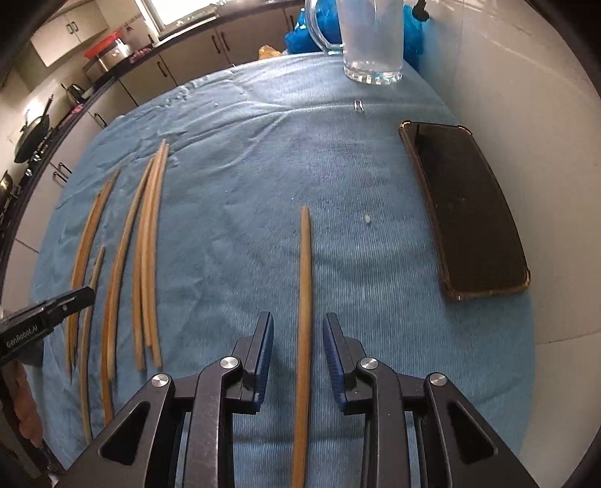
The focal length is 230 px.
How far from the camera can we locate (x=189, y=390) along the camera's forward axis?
6.3 centimetres

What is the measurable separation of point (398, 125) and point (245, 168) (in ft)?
0.491

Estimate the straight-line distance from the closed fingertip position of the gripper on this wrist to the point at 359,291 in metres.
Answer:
0.040

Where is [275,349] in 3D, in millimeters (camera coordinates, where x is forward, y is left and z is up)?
(128, 12, -53)

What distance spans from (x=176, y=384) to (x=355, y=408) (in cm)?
6.4

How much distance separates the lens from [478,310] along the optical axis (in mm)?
112

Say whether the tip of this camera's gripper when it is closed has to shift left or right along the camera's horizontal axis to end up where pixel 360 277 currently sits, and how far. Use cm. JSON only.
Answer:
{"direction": "right", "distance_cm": 3.7}

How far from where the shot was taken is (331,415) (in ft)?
0.354

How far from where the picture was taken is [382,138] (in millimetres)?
173

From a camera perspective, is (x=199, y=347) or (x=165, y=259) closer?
(x=199, y=347)

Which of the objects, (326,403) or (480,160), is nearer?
(326,403)

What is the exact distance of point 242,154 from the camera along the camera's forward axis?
0.192m

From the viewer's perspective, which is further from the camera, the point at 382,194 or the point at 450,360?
the point at 382,194

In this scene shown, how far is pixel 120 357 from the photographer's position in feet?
0.461

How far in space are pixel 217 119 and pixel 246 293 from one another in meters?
0.214

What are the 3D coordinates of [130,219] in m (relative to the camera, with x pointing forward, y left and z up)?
(0.189, 0.169, 0.041)

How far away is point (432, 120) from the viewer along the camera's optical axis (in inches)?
6.90

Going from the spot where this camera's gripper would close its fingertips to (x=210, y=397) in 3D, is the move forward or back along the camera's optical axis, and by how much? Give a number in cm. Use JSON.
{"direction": "back", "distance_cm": 7.0}

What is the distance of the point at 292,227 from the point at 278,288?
4.2 cm

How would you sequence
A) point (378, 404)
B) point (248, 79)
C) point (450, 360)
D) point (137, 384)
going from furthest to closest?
point (248, 79) > point (137, 384) > point (450, 360) > point (378, 404)

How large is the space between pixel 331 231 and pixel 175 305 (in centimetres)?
12.2

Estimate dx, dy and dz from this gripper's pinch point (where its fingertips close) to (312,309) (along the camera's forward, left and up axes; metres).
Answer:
(0.004, -0.008, 0.007)

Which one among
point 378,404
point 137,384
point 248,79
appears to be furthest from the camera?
point 248,79

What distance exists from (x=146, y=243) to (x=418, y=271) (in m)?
0.210

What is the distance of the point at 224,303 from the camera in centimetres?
14.4

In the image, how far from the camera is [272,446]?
0.345 ft

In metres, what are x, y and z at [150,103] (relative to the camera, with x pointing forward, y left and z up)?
(0.320, 0.301, 0.322)
